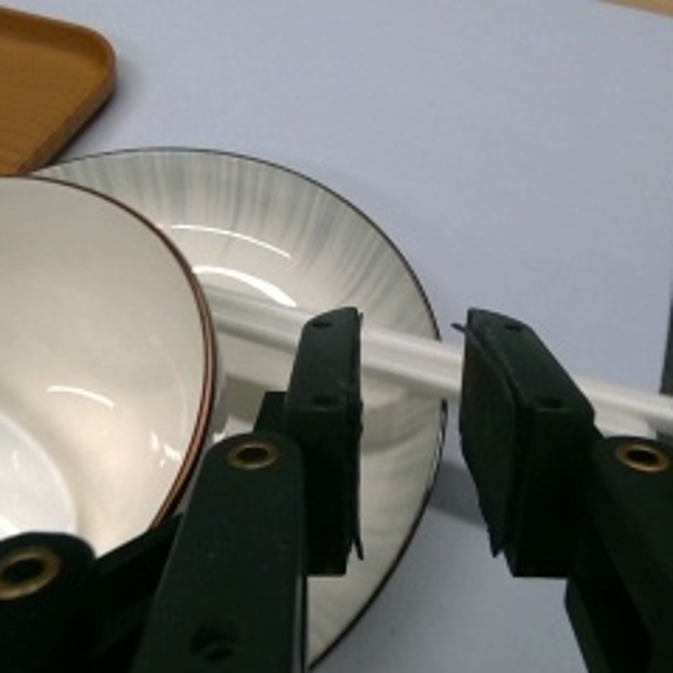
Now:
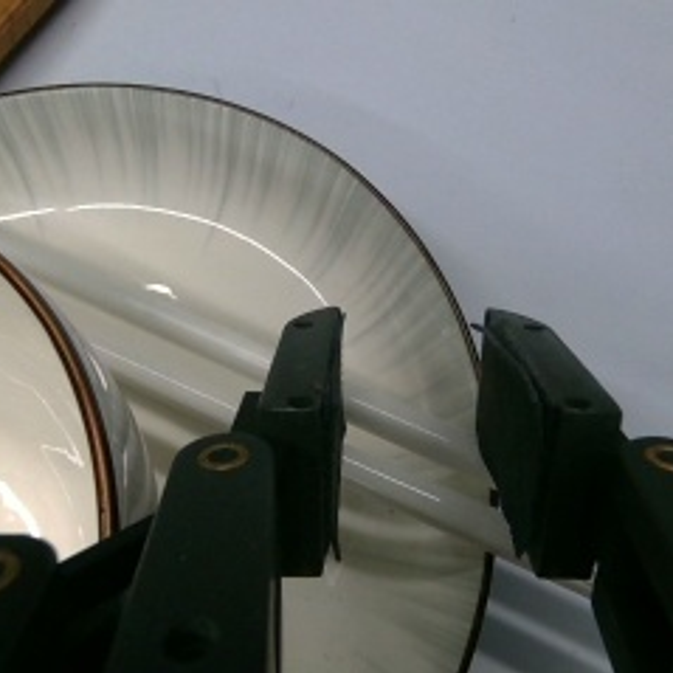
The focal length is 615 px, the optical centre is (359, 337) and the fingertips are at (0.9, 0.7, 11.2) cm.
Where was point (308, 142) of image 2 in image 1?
[298, 176]
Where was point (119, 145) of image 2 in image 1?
[156, 189]
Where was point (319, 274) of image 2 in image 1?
[307, 268]
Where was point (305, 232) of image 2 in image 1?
[294, 240]
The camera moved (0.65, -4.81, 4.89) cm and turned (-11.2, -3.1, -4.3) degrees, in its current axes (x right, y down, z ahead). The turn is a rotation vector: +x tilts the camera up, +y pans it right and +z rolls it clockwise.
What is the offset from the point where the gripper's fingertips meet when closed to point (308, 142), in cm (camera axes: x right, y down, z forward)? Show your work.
In image 1: (298, 176)
Lens distortion: small
Without the rotation = (298, 176) rotated by (11.2, 3.1, 4.3) degrees = (346, 36)
Disparity in y = 36 - 142 = -106 px
Pixels from centre = 36 - 337 = -301 px
Depth = (focal length * move down - pixels from centre * move ahead) / disparity = (615 * (-4.81) - (-301) * 4.89) / (-106) = (-2958.15 - (-1471.89)) / (-106) = -1486.26 / (-106) = 14.0 cm
Right of the camera = (x - centre x) * depth / focal length = (308 - 359) * 14.0 / 615 = -1.2 cm
Down from the camera = (y - centre y) * depth / focal length = (142 - 337) * 14.0 / 615 = -4.4 cm
Offset = (right, down, depth) - fingertips = (-1.2, -4.4, 14.0) - (0.9, 0.7, 11.2) = (-2.1, -5.1, 2.8) cm
Would closing now pinch that exact spot? no
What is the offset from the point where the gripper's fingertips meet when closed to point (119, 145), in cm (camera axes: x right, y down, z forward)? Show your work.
In image 1: (156, 189)
Lens distortion: small
Without the rotation = (156, 189) rotated by (11.2, 3.1, 4.3) degrees = (196, 43)
Disparity in y = 43 - 145 = -102 px
Pixels from centre = 43 - 337 = -294 px
Depth = (focal length * move down - pixels from centre * move ahead) / disparity = (615 * (-4.81) - (-294) * 4.89) / (-102) = (-2958.15 - (-1437.66)) / (-102) = -1520.49 / (-102) = 14.9 cm
Right of the camera = (x - centre x) * depth / focal length = (119 - 359) * 14.9 / 615 = -5.8 cm
Down from the camera = (y - centre y) * depth / focal length = (145 - 337) * 14.9 / 615 = -4.7 cm
Offset = (right, down, depth) - fingertips = (-5.8, -4.7, 14.9) - (0.9, 0.7, 11.2) = (-6.7, -5.4, 3.7) cm
Would closing now pinch that exact spot? no
